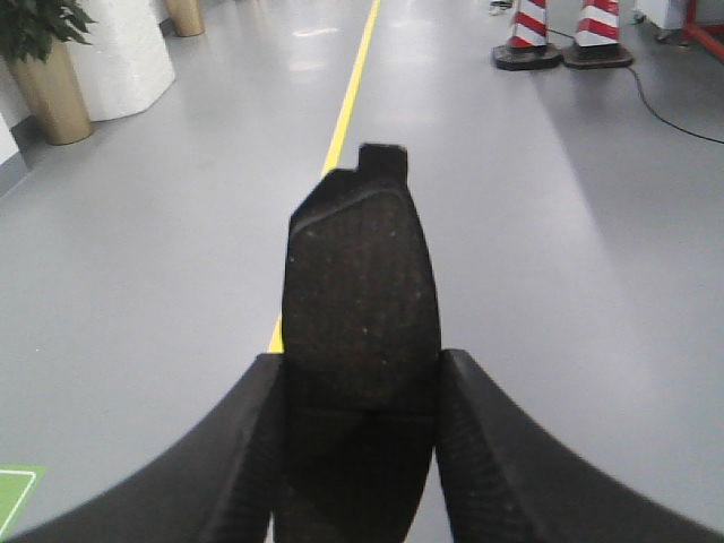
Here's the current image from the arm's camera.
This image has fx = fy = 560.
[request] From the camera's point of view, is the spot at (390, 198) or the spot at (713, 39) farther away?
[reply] the spot at (713, 39)
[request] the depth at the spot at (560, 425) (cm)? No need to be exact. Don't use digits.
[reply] one hundred twenty-eight centimetres
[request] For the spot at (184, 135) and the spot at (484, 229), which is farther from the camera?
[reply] the spot at (184, 135)
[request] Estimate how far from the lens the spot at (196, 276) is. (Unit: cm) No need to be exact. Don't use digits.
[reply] one hundred eighty-eight centimetres
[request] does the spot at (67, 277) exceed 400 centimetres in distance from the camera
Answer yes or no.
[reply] no
